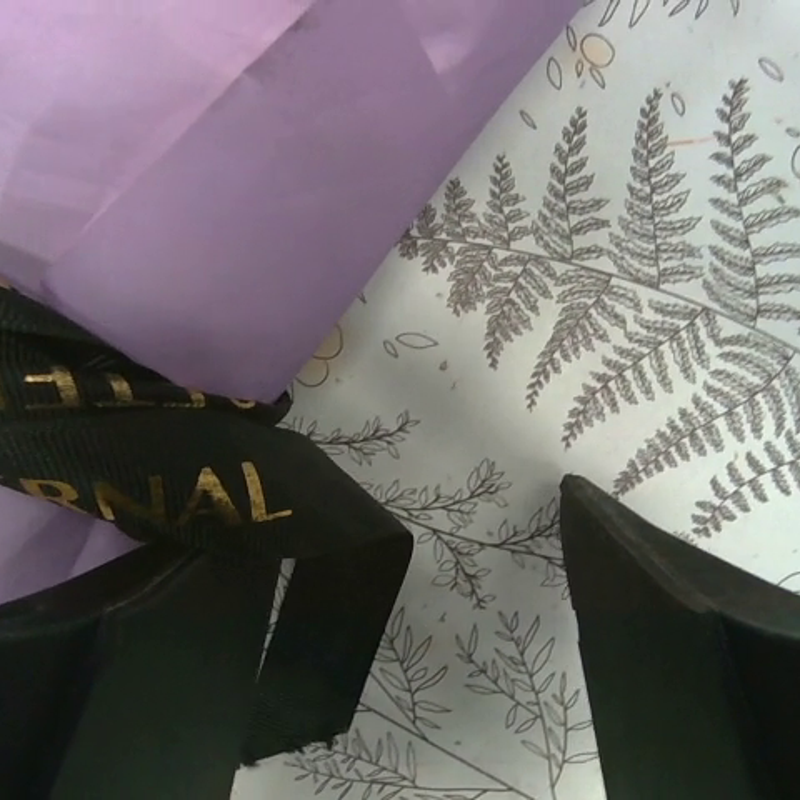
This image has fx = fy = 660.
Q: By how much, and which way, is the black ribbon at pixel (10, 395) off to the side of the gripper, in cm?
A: left by 5.3
